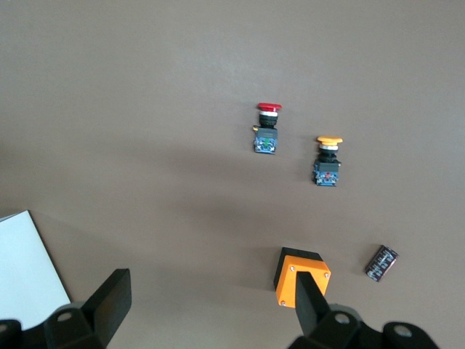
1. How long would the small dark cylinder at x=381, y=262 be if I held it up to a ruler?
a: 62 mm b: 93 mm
a
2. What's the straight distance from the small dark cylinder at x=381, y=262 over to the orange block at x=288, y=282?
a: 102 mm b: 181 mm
b
